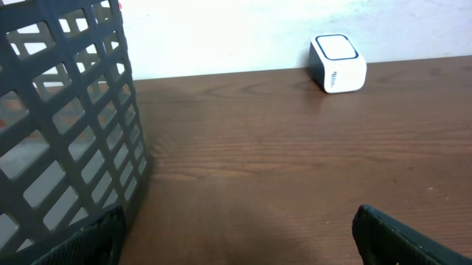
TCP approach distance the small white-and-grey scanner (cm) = 39.2
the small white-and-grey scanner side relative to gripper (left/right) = right
